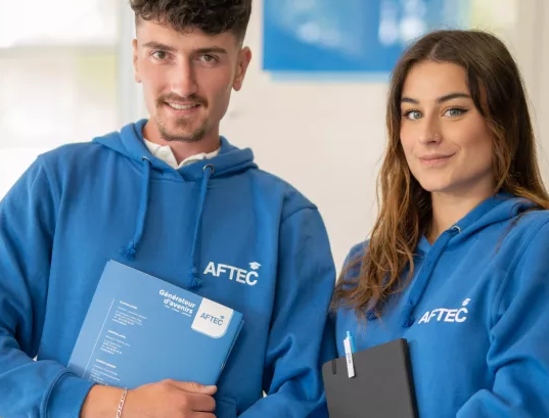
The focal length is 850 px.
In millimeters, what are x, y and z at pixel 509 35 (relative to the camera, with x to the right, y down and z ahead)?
(873, -646, 3175)

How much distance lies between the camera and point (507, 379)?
4.68ft

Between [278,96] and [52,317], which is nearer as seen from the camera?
[52,317]

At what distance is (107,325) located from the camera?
1.66 m

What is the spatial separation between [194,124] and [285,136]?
1.45 meters

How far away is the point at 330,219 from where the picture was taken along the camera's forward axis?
321 cm

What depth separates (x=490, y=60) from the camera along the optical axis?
5.62 feet

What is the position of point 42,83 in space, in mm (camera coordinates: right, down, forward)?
(-957, -518, 3517)

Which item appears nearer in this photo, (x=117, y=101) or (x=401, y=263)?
(x=401, y=263)

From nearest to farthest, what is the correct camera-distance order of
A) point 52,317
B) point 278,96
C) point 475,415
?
point 475,415
point 52,317
point 278,96

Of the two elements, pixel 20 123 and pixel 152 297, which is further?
pixel 20 123

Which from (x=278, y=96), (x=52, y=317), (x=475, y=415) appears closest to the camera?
(x=475, y=415)

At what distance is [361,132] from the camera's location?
3.20m

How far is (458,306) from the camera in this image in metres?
1.58

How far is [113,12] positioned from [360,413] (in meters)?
2.28

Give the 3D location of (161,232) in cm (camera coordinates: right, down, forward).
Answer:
(-23, 5, 176)

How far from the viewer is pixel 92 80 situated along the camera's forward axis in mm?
3472

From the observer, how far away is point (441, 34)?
1.81 meters

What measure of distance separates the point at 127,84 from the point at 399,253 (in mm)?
1843

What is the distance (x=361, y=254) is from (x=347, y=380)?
1.21 ft

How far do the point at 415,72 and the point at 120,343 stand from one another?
32.5 inches

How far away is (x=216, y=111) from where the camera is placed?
1804mm

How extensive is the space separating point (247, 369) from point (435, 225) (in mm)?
512
